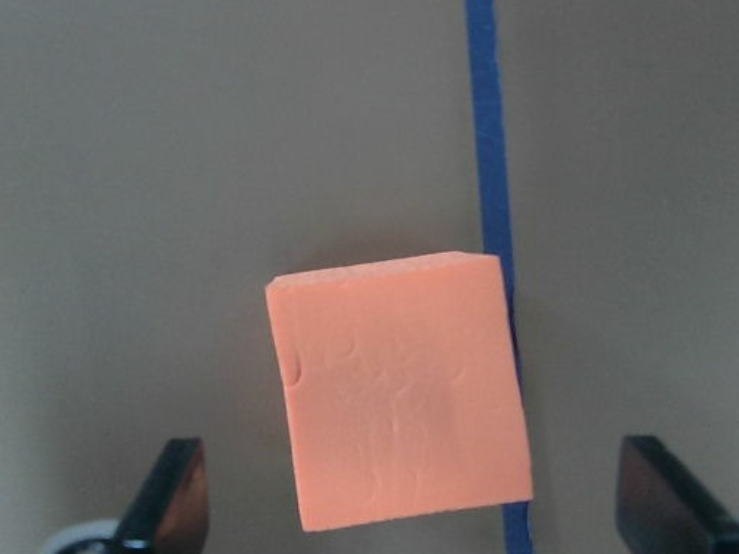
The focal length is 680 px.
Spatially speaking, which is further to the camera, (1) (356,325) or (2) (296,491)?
(2) (296,491)

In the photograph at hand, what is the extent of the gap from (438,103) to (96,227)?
0.12 metres

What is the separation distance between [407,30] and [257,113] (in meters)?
0.06

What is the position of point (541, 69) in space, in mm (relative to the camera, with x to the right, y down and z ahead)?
(58, -70, 234)

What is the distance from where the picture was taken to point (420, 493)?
16.7 cm

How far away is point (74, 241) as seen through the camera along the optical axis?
216 mm

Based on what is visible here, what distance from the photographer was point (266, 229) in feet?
0.73

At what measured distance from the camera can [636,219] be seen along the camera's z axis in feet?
0.77

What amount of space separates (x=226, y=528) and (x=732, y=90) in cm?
22.6

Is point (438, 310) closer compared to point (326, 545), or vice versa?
point (438, 310)

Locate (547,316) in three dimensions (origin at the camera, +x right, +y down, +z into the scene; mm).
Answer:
(60, 13, 231)

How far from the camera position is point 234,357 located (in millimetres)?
220

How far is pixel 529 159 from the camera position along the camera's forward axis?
233 millimetres

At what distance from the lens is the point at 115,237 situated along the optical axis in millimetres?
217

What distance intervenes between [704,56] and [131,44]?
193mm

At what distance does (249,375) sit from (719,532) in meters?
0.15

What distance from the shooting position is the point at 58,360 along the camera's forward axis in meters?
0.21

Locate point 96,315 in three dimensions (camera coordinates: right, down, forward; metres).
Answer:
(-0.087, 0.012, 0.216)

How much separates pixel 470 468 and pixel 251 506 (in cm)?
8.5

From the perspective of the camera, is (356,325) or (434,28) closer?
(356,325)

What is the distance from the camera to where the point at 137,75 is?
21.9cm
